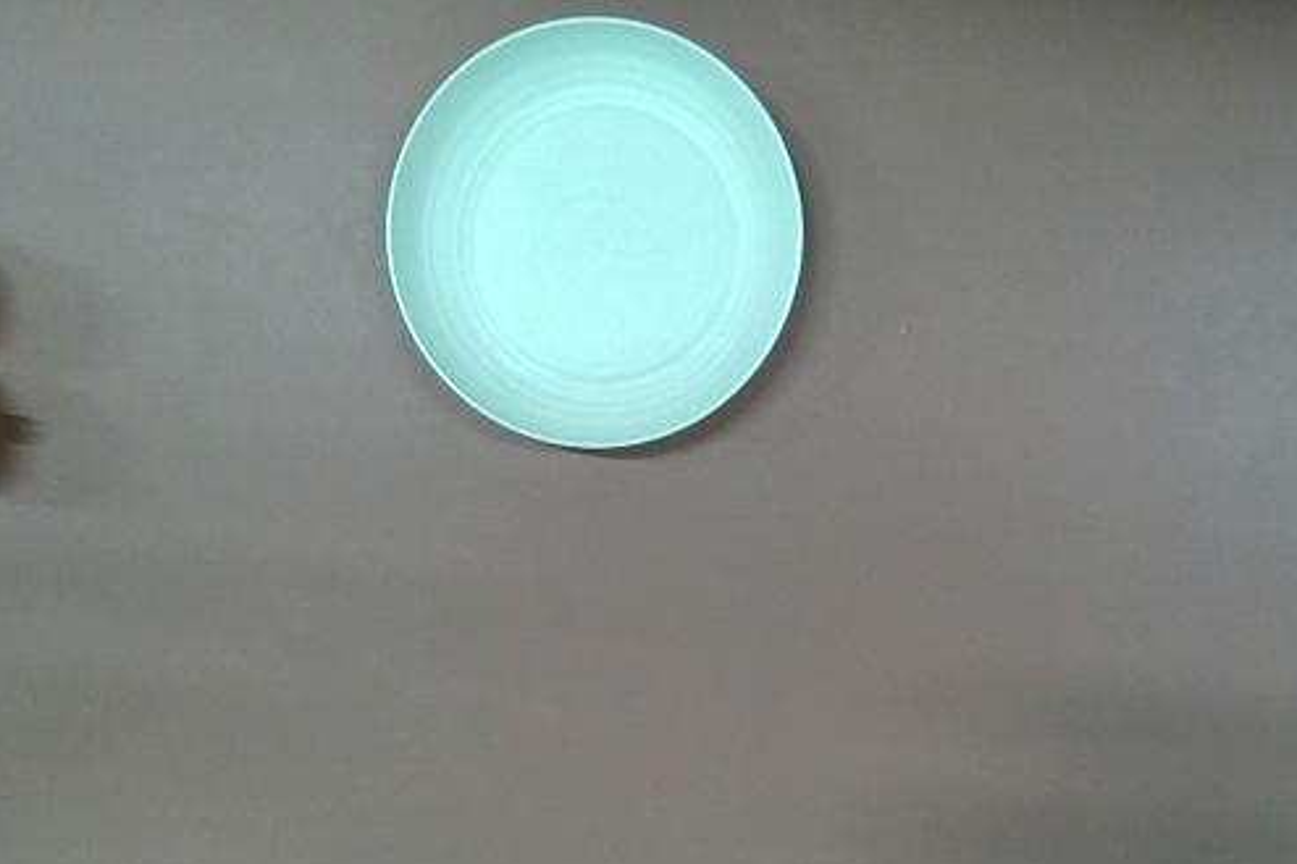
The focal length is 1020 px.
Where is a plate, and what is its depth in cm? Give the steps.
Location: (592, 214)
Opposite edges: (594, 17), (594, 447)
Apparent size = 447 − 17 = 430 px
Real size ≈ 23.2 cm
Distance from the camera = focal length × real size ÷ apparent size = 1020 × 23.2 ÷ 430 = 55.0 cm
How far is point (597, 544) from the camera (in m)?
0.597
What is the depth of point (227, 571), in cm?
61.0
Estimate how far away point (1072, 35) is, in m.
0.549
